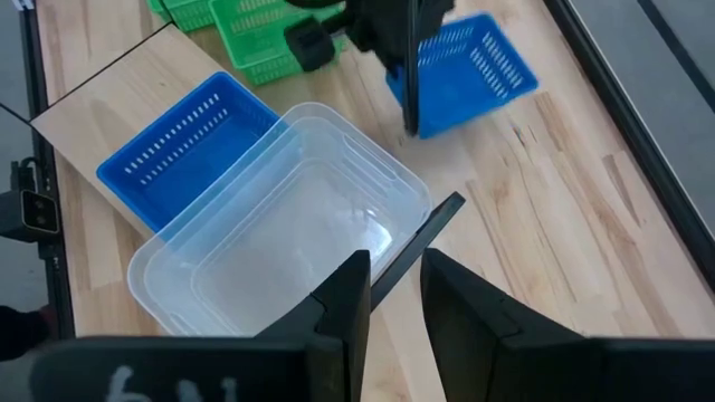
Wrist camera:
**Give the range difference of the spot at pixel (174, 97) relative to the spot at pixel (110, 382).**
Roughly 392 millimetres farther from the camera.

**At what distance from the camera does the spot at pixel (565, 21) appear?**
Around 554 millimetres.

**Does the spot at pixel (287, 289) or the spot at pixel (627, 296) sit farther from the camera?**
Probably the spot at pixel (627, 296).

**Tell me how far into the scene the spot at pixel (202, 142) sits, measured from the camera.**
400 millimetres, roughly.

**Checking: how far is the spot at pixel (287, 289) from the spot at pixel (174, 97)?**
Around 264 millimetres, point to point.

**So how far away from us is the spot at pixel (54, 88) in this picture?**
Maybe 459 millimetres.

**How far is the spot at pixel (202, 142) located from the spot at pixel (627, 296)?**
About 535 millimetres, straight-line.

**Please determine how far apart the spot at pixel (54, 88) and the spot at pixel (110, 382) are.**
They're about 586 millimetres apart.

